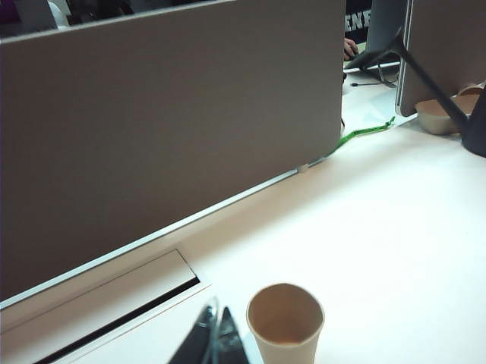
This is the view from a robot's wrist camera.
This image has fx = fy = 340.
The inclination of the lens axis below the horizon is 32 degrees.
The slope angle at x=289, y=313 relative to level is 80 degrees.
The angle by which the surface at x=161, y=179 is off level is 87 degrees.
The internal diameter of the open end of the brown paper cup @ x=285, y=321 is 7 centimeters.
